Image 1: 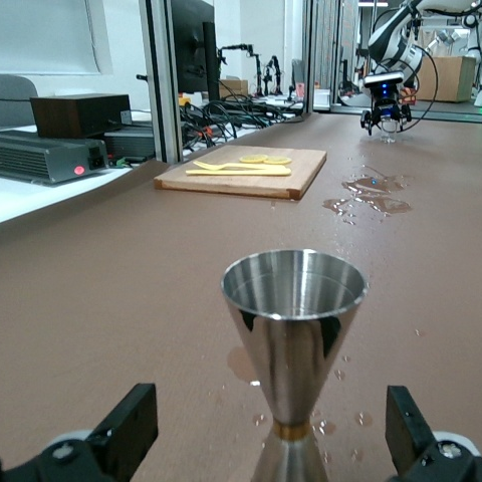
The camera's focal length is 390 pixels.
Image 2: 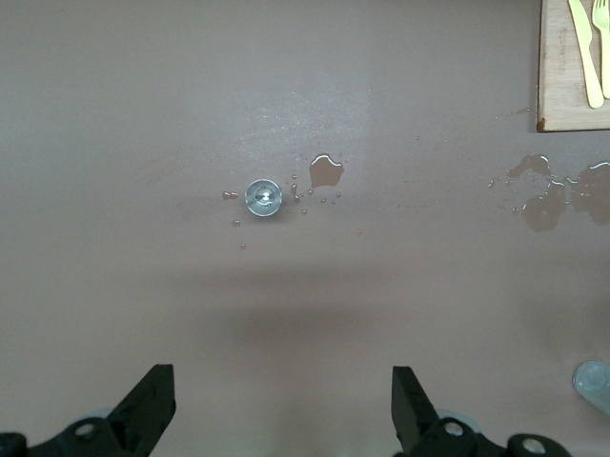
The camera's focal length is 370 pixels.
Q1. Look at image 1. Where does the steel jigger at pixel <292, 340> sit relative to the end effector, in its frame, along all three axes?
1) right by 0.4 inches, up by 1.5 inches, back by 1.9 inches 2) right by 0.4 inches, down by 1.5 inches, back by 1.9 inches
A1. 1)

